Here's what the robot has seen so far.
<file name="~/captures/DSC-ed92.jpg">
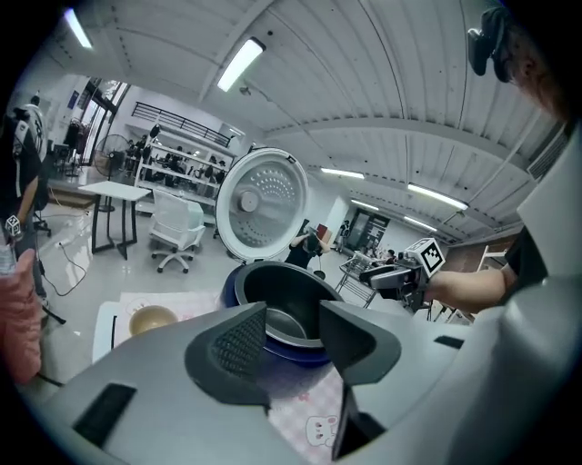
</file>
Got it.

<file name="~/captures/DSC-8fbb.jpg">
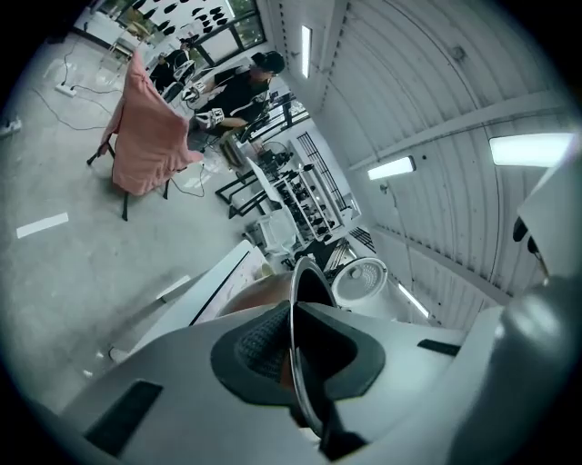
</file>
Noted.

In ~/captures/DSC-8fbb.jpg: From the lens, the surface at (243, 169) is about eleven feet away.
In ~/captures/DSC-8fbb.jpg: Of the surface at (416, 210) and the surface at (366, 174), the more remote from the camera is the surface at (366, 174).
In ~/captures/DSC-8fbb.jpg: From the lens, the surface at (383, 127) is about five feet away.
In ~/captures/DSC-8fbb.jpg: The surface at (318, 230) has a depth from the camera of twelve feet.
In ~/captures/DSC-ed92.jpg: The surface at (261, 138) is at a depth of eleven feet.
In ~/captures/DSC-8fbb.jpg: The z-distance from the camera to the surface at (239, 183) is ten feet.
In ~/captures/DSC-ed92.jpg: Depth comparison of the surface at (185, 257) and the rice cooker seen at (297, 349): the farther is the surface at (185, 257).
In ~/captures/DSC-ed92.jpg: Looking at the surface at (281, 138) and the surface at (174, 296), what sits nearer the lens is the surface at (174, 296).
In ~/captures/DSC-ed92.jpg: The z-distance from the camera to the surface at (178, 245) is four feet.
